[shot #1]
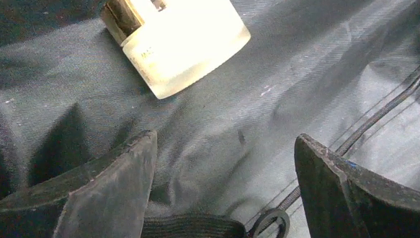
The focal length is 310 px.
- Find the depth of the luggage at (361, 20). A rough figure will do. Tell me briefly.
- 0.19 m from the camera.
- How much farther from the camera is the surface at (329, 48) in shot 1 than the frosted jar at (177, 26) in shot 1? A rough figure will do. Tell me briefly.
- It's 0.06 m deeper.
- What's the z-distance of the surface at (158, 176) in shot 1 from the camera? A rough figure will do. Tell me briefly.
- Approximately 0.16 m.
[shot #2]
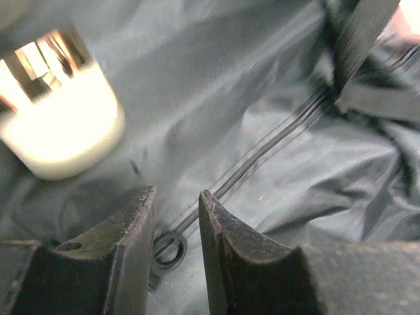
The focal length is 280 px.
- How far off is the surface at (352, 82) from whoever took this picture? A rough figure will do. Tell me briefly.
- 0.23 m.
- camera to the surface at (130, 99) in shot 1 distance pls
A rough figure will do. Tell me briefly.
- The camera is 0.16 m from the surface at (130, 99) in shot 1.
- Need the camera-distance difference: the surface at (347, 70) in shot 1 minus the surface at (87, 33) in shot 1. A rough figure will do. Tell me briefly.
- The surface at (347, 70) in shot 1 sits 0.04 m further back.
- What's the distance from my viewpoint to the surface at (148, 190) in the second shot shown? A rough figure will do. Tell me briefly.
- I'd estimate 0.14 m.
